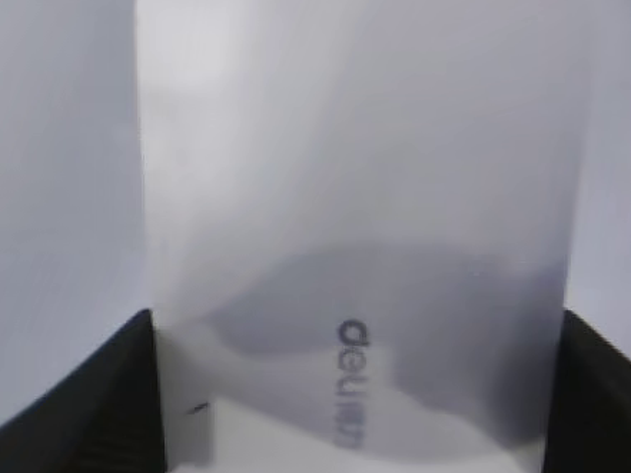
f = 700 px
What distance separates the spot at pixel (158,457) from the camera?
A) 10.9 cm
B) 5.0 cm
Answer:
A) 10.9 cm
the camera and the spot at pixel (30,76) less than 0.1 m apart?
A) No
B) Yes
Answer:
A) No
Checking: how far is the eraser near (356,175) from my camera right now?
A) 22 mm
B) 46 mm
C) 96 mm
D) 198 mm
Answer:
C) 96 mm
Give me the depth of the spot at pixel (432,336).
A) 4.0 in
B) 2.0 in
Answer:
A) 4.0 in
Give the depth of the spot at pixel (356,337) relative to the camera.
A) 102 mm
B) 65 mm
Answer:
A) 102 mm
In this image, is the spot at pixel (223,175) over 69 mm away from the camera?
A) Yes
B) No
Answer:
A) Yes
